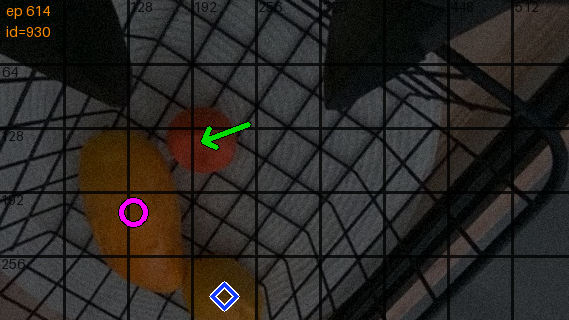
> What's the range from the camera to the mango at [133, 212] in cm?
About 26.1 cm.
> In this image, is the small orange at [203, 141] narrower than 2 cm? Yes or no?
no
